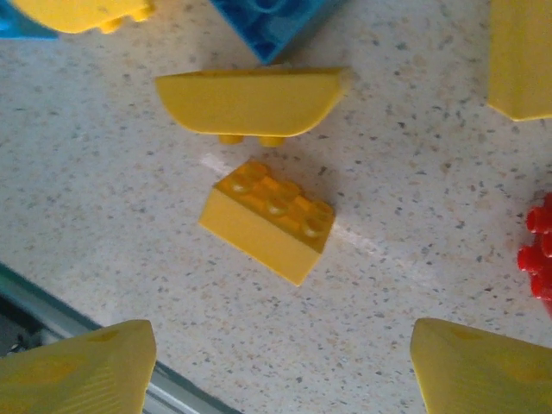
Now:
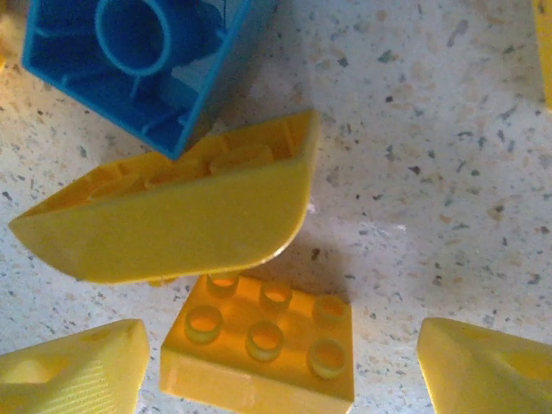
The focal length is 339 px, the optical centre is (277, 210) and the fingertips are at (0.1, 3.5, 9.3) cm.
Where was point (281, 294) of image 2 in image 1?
[291, 192]
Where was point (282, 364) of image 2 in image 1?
[284, 222]
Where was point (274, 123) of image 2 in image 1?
[324, 68]
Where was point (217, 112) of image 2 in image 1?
[292, 51]
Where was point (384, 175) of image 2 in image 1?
[381, 123]
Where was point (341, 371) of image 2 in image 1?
[320, 234]
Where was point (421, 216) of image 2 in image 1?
[398, 158]
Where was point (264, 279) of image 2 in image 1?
[281, 181]
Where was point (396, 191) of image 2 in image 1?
[386, 136]
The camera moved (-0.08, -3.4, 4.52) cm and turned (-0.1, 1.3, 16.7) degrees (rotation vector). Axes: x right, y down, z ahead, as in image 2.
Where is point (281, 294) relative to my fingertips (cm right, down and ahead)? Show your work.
Same point in image 1: (291, 192)
Lens distortion: small
Corrected for the turn = (291, 192) rotated by (0.1, -1.3, -16.7) degrees = (278, 189)
Shift in y = 189 − 294 = -105 px
Pixels from centre = 189 − 210 = -21 px
Depth = (focal length × move down − pixels from centre × move ahead) / shift = (339 × (-3.4) − (-21) × 4.52) / (-105) = (-1152.6 − (-94.92)) / (-105) = -1057.68 / (-105) = 10.1 cm
Right of the camera = (x − centre x) × depth / focal length = (281 − 277) × 10.1 / 339 = 0.1 cm
Down from the camera = (y − centre y) × depth / focal length = (294 − 210) × 10.1 / 339 = 2.5 cm
From the fingertips = (right, down, depth) − fingertips = (0.1, 2.5, 10.1) − (0.1, 3.5, 9.3) = (0.0, -1.0, 0.8) cm
Between the fingers? maybe
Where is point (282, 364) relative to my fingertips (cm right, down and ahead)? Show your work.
Same point in image 1: (284, 222)
Lens distortion: small
Corrected for the turn = (284, 222) rotated by (0.1, -1.3, -16.7) degrees = (279, 220)
Shift in y = 220 − 364 = -144 px
Pixels from centre = 220 − 210 = 10 px
Depth = (focal length × move down − pixels from centre × move ahead) / shift = (339 × (-3.4) − 10 × 4.52) / (-144) = (-1152.6 − 45.2) / (-144) = -1197.8 / (-144) = 8.3 cm
Right of the camera = (x − centre x) × depth / focal length = (282 − 277) × 8.3 / 339 = 0.1 cm
Down from the camera = (y − centre y) × depth / focal length = (364 − 210) × 8.3 / 339 = 3.8 cm
From the fingertips = (right, down, depth) − fingertips = (0.1, 3.8, 8.3) − (0.1, 3.5, 9.3) = (0.0, 0.3, -1.0) cm
Between the fingers? yes
